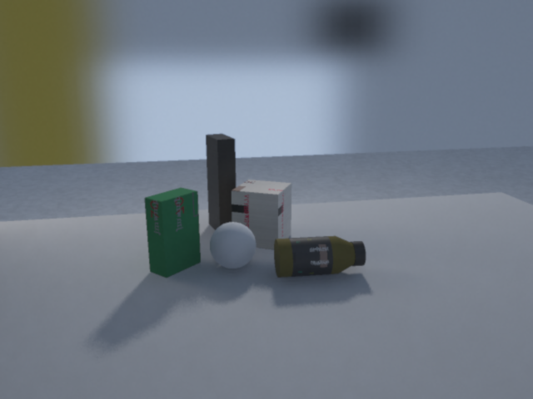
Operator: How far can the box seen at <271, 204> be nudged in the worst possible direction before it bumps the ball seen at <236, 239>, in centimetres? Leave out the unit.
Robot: 4
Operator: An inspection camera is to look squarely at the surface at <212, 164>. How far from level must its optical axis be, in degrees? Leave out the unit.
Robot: 0
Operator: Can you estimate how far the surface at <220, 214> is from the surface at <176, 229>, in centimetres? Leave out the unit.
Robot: 14
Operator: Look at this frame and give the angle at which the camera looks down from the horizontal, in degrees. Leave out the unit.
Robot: 16
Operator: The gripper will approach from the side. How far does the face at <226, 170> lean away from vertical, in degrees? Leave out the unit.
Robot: 0
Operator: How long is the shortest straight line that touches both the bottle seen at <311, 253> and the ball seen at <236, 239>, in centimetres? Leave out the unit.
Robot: 2
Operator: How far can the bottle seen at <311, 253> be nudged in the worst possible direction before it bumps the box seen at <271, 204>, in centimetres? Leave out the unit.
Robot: 5
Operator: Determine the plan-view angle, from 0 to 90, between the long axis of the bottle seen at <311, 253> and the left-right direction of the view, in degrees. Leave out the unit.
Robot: 8
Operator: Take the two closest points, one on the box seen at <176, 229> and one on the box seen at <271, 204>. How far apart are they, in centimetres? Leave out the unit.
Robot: 7
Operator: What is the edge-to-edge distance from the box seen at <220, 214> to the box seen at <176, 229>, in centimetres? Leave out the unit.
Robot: 9
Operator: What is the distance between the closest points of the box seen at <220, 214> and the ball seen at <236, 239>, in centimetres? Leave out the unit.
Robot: 8
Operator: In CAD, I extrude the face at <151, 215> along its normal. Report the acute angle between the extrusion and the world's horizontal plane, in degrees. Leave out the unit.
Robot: 0
